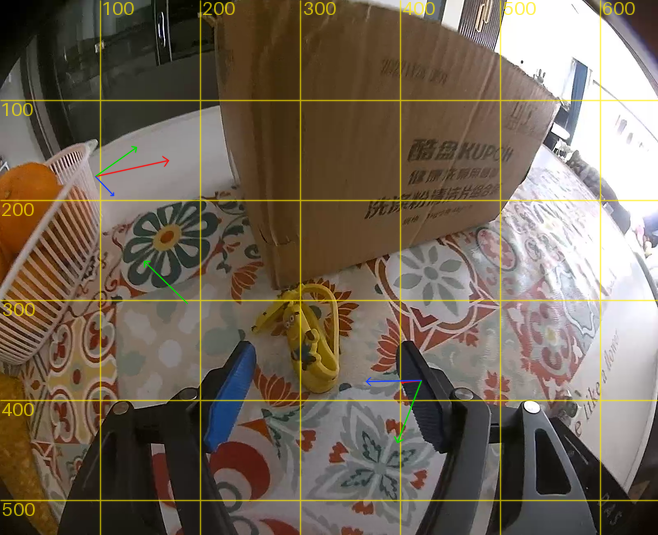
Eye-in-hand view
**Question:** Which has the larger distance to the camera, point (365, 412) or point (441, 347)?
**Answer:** Point (441, 347).

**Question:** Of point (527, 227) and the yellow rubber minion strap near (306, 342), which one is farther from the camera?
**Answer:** Point (527, 227).

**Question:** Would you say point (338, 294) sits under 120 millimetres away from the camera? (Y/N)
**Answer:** N.

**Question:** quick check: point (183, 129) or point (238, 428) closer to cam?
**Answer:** Point (238, 428).

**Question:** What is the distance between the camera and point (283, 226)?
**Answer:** 108 millimetres.

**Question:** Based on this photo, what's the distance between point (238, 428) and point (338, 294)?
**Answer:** 100 millimetres.

